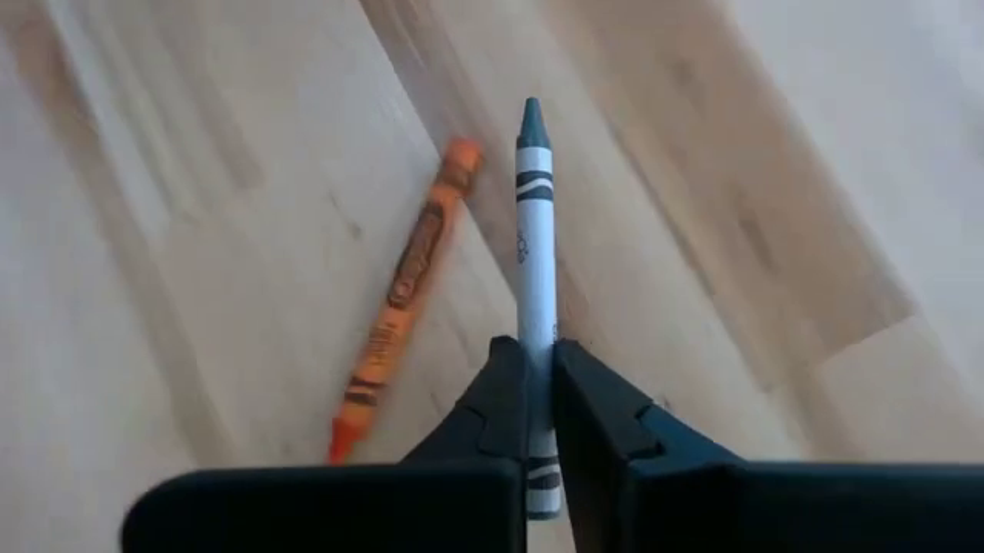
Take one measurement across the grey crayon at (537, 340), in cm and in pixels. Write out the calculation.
Real span ≈ 9.2 cm
Opposite edges: (531, 98), (543, 519)
Apparent span = sqrt((543 - 531)^2 + (519 - 98)^2) = 421 px
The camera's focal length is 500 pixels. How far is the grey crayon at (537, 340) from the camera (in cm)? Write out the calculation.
Distance from the camera = focal length * real span / apparent span = 500 * 9.2 / 421 = 10.9 cm
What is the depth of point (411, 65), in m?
0.14
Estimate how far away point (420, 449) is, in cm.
6.2
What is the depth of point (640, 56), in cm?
13.2
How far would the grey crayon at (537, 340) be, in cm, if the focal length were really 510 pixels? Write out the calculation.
Distance from the camera = focal length * real span / apparent span = 510 * 9.2 / 421 = 11.1 cm
